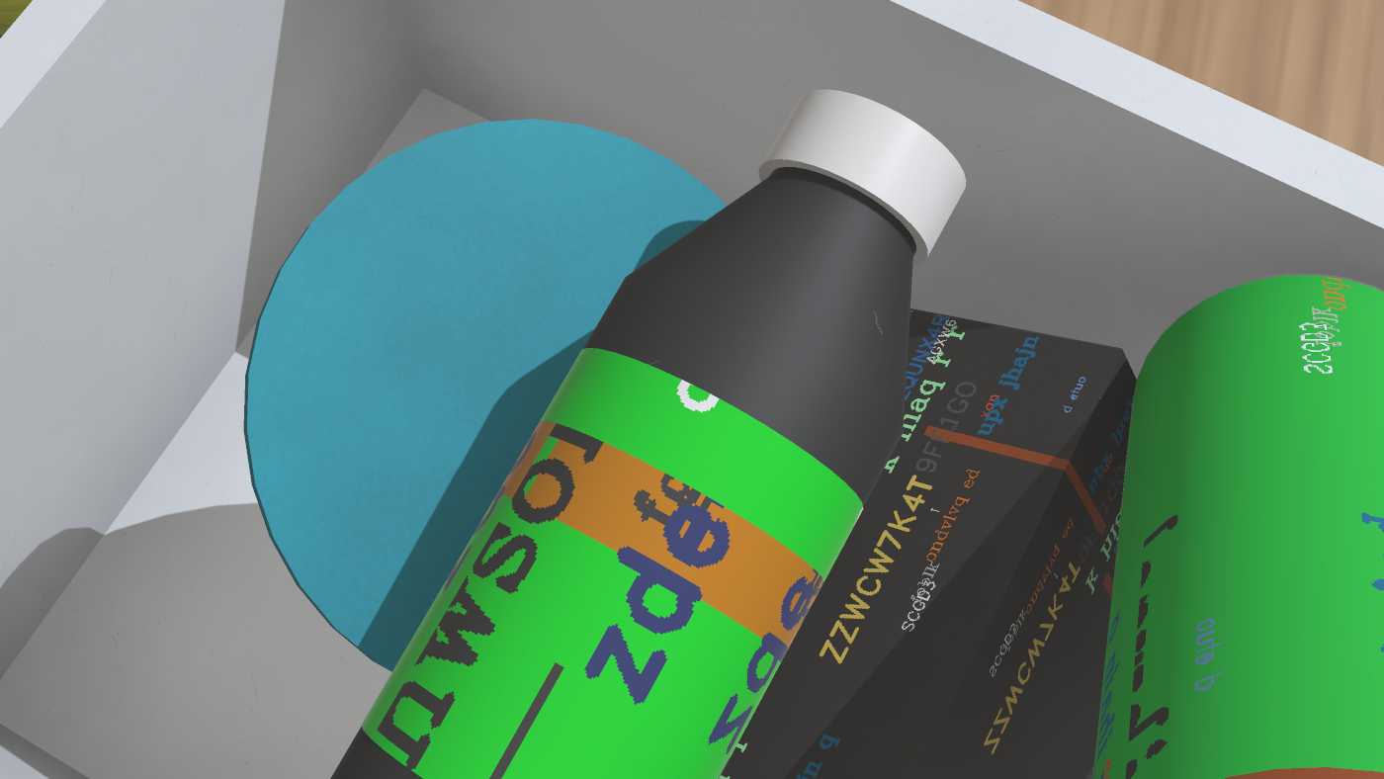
nearer to lens (the bottle at (683,480) / point (1045,563)) = the bottle at (683,480)
d_depth(point (1096,656), point (1152,497)) = 6.3 centimeters
more remote of point (1159,135) and point (1133,357) = point (1133,357)
